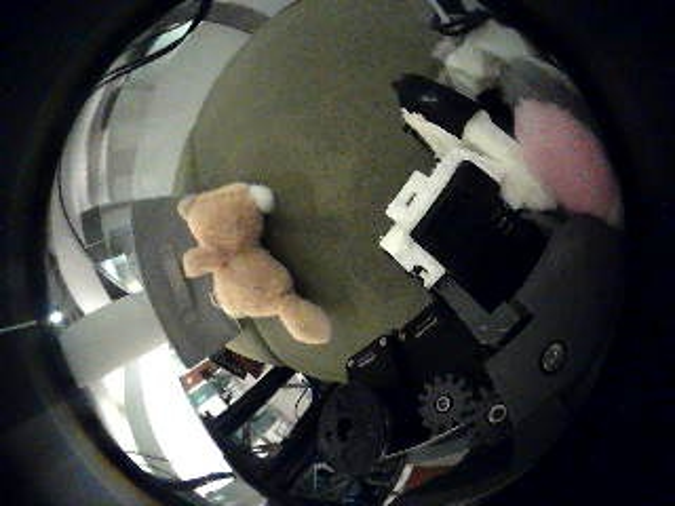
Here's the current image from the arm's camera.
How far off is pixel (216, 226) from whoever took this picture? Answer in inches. 4.2 in.
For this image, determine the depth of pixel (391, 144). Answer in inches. 3.9 in.
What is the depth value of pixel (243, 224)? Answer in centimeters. 12.3 cm.
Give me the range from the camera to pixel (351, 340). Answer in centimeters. 17.1 cm.
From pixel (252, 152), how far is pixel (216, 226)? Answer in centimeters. 11.6 cm.
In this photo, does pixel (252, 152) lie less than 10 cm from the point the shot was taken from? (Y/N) N.
